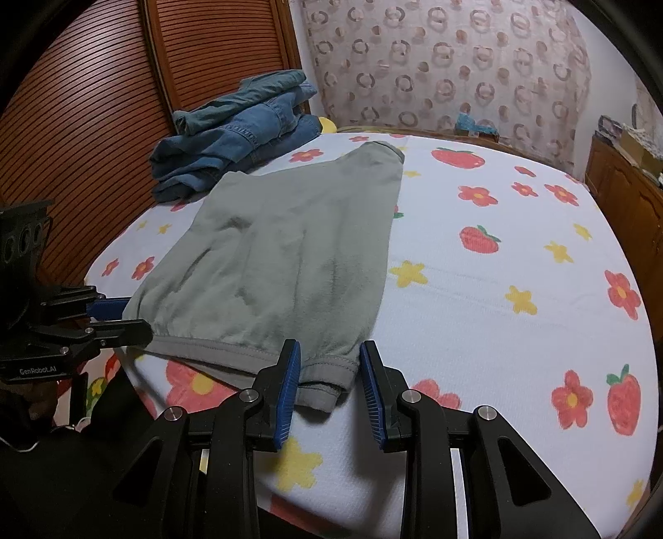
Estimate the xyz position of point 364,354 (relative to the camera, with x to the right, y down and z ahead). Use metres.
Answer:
(0.016, 0.031, 0.109)

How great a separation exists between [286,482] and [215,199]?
0.267 meters

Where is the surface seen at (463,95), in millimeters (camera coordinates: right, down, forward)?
(995, -1379, 1326)

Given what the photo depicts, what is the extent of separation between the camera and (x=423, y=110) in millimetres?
1575

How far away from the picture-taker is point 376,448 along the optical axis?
98mm

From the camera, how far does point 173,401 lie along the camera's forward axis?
12.4cm

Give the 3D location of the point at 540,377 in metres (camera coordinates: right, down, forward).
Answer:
(0.117, 0.052, 0.099)

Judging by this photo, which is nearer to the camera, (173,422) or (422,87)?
(173,422)

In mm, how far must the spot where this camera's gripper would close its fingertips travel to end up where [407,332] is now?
44

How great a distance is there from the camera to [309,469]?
0.095m

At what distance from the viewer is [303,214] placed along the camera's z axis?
0.210m

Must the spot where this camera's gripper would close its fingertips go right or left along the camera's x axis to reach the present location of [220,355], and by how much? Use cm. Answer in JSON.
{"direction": "left", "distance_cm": 6.2}

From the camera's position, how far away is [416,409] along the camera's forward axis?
0.070 m

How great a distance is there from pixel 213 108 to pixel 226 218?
0.211 meters

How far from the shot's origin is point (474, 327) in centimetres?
13.0

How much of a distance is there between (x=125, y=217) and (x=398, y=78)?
1.995 meters

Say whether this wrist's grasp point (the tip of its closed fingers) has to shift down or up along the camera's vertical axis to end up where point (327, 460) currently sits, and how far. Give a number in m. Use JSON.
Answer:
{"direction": "down", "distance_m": 0.043}

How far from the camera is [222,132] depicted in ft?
0.942

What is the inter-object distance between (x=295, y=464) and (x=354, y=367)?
55mm

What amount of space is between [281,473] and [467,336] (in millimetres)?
120

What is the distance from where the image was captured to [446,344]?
127mm

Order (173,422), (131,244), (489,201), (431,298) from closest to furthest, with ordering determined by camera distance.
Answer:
(173,422) → (431,298) → (489,201) → (131,244)

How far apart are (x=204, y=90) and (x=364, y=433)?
109.7cm

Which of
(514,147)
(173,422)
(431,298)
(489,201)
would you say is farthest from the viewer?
(514,147)

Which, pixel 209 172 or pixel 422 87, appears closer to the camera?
pixel 209 172

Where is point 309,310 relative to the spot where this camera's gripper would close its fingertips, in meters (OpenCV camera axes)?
(-0.011, -0.022, 0.010)

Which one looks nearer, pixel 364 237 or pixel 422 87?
pixel 364 237
